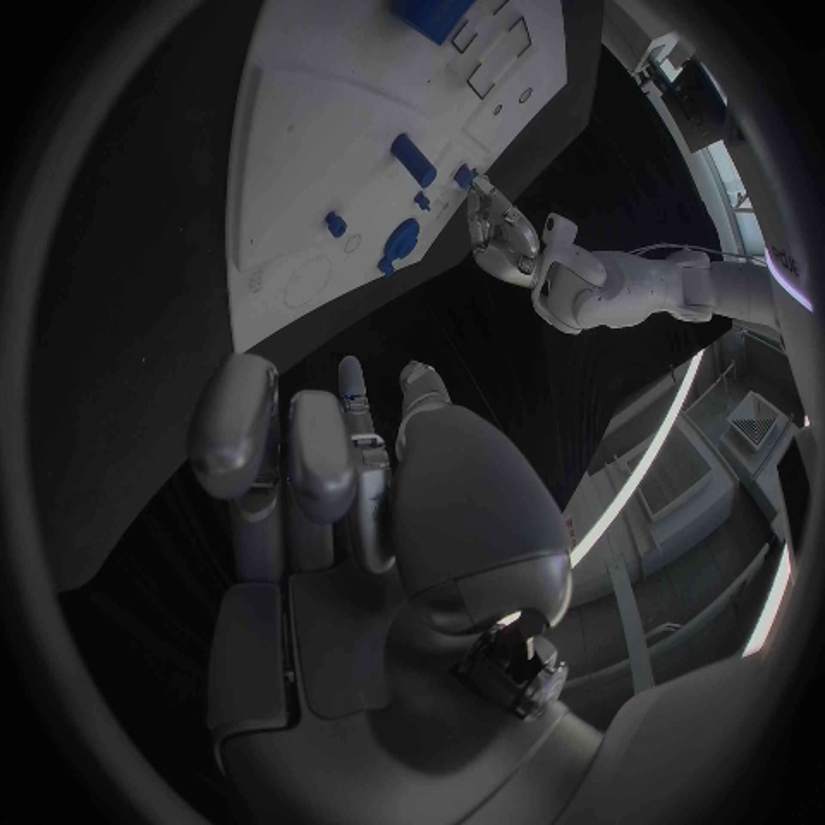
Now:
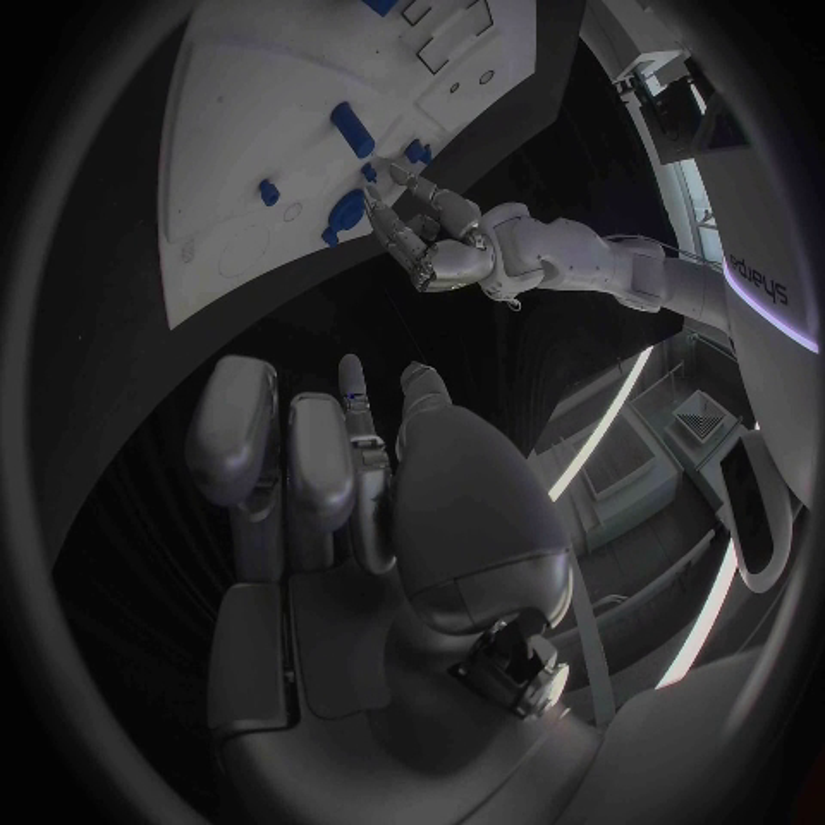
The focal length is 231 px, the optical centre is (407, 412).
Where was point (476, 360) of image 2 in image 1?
[528, 380]
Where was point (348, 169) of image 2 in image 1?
[403, 199]
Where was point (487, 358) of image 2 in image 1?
[538, 377]
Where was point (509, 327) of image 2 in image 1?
[558, 342]
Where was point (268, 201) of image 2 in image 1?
[336, 233]
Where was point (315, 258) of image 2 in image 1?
[371, 287]
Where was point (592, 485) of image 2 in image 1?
[647, 506]
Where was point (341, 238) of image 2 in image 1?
[396, 266]
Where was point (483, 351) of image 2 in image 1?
[534, 370]
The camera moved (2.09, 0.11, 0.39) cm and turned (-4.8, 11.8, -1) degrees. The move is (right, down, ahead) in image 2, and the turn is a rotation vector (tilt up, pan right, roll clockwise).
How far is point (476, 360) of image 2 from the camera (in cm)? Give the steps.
Match in image 1: (528, 380)
Lens distortion: too large to triangulate
Depth ≈ 111.4 cm
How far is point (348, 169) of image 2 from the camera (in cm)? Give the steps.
Match in image 1: (403, 199)
Lens distortion: too large to triangulate
Depth ≈ 19.3 cm
